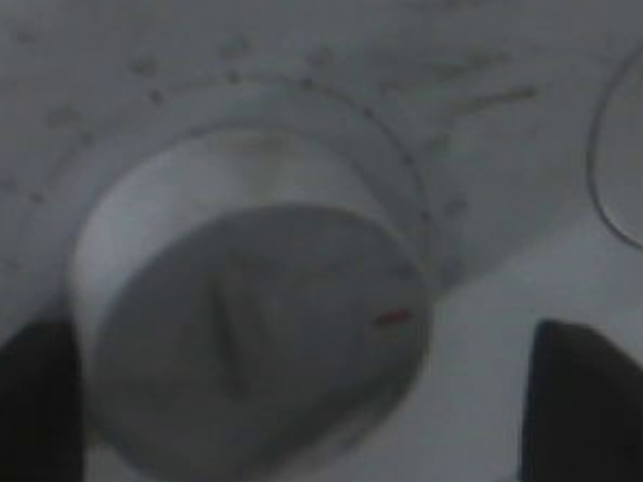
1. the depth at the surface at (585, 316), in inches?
Estimated at 5.8 inches.
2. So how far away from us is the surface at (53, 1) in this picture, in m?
Approximately 0.108 meters.
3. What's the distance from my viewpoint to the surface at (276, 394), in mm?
The depth is 117 millimeters.
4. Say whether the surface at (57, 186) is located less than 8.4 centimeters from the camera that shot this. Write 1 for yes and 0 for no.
0
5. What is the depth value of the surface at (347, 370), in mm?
118 millimeters.
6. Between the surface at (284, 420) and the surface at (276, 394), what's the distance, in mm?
Around 3 millimeters, point to point.
